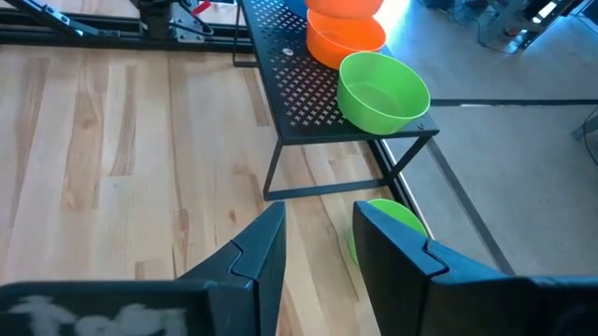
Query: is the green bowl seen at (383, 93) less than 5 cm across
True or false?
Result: false
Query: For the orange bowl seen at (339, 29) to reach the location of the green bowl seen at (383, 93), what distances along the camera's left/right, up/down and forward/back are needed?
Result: right: 5.6 cm, down: 10.8 cm and back: 3.8 cm
